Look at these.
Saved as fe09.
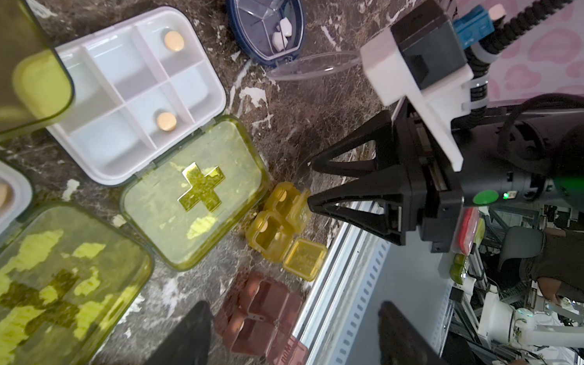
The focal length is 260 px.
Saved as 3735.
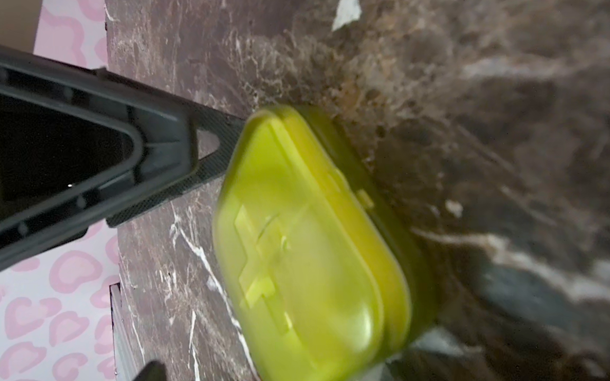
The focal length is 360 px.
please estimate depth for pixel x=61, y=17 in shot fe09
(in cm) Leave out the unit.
13.3
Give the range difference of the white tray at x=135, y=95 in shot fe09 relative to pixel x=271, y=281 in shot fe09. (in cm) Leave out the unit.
-9.2
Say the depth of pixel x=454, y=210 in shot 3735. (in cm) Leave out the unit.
8.1
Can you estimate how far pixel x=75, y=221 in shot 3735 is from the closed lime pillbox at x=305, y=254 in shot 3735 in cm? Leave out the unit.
5.9
